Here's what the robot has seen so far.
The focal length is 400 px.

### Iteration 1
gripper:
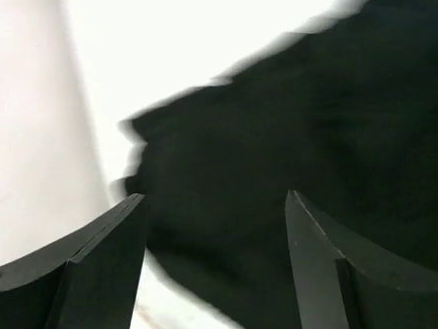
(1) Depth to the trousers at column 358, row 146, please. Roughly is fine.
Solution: I'd estimate 236 millimetres.
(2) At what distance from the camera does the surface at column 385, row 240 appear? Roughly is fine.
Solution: Estimated at 245 millimetres.
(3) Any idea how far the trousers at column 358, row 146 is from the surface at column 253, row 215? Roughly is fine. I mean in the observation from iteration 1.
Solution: The distance is about 142 millimetres.

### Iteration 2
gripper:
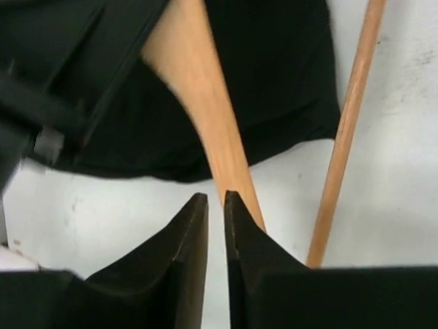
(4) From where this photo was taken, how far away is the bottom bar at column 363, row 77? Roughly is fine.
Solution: It's roughly 261 millimetres from the lens.
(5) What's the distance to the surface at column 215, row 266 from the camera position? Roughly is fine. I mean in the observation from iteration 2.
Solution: Its depth is about 394 millimetres.

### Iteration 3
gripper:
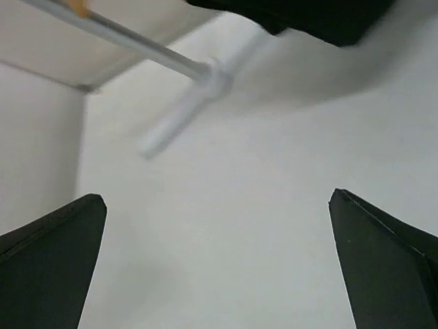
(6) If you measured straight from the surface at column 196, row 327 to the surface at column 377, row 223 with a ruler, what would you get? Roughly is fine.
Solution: ~468 millimetres
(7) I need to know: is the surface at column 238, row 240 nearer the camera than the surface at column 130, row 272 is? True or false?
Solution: true
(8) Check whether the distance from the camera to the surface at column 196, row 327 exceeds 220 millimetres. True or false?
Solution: true
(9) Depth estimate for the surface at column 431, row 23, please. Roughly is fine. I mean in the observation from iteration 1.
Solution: Estimated at 206 millimetres.
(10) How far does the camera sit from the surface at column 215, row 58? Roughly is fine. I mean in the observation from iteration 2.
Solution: Depth: 200 millimetres.
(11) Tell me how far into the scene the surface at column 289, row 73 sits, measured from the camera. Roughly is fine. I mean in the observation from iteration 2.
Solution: The depth is 265 millimetres.
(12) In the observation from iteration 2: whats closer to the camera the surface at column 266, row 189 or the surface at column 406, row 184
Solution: The closer one is the surface at column 406, row 184.
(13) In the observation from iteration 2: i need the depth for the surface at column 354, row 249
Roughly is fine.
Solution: Its depth is about 291 millimetres.
